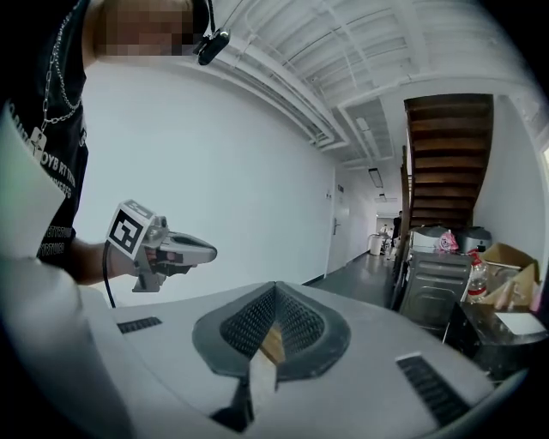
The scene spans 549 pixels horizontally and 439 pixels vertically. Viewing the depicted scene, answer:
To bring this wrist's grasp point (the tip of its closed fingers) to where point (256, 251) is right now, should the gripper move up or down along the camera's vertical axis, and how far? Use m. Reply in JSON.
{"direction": "down", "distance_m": 0.261}

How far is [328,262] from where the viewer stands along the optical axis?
2.272 meters

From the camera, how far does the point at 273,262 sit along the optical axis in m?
1.423

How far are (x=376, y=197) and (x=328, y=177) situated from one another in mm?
4059

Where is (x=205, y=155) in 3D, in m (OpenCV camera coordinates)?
(-0.569, -0.531, 0.920)

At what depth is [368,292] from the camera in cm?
162.4

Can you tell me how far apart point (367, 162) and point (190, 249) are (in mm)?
3133

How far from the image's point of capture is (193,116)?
0.807 metres

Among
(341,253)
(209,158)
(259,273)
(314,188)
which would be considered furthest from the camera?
(341,253)

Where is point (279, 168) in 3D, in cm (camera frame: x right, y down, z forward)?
(4.7, -59.4, 141.7)

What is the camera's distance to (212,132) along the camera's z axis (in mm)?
929

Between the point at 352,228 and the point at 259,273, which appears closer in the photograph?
the point at 259,273

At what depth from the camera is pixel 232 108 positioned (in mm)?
1009

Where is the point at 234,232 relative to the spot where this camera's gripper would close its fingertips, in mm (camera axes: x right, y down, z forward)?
(-354, 57, 1015)

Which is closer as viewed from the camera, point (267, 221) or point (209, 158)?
point (209, 158)

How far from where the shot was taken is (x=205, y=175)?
3.072ft

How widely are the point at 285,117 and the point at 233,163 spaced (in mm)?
1056

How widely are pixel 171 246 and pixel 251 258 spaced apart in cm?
110.5

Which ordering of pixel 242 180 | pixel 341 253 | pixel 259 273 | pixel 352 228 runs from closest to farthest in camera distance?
pixel 242 180 → pixel 259 273 → pixel 341 253 → pixel 352 228

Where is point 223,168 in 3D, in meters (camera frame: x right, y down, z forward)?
(-0.444, -0.448, 1.027)

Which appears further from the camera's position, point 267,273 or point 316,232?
point 316,232

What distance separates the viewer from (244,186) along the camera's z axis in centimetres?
115.9

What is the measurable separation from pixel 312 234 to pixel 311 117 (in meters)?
1.576

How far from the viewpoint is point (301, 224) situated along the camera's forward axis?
1706 millimetres

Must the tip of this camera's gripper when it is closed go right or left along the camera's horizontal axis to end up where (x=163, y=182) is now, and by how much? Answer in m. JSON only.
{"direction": "left", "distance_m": 0.796}

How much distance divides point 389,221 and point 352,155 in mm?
3903

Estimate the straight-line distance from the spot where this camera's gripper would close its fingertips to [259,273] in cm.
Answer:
131.4
